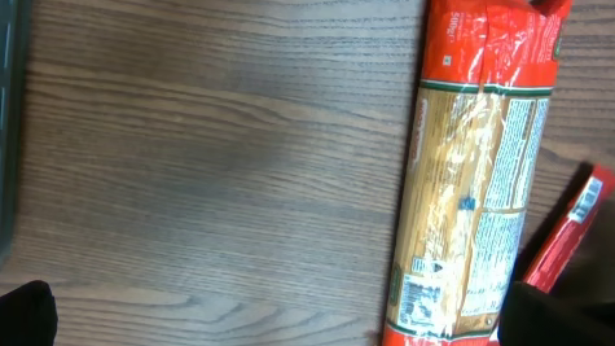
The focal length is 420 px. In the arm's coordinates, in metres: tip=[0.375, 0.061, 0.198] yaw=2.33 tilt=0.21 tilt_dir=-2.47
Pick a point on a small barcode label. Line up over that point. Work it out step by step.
Small barcode label: pixel (587, 200)
Going straight down, the gripper lands at: (264, 133)
Offset right in the picture ≈ 0.236 m
Offset up in the picture ≈ -0.046 m
Picture right, in the arm's axes = (cos(yaw), sin(yaw)) = (cos(2.33), sin(2.33)) = (-0.688, 0.725)
Picture up, in the arm's axes = (-sin(yaw), cos(yaw)) = (-0.725, -0.688)
Move = offset right * picture right + offset up * picture up = 0.236 * (-0.688, 0.725) + (-0.046) * (-0.725, -0.688) = (-0.129, 0.203) m
Goal = tip + move = (0.375, 0.061) + (-0.129, 0.203) = (0.246, 0.264) m
Distance to move = sqrt((-0.129)^2 + 0.203^2) = 0.241 m
Lined up before moving (within 0.02 m)? 0.241 >= 0.02, so no
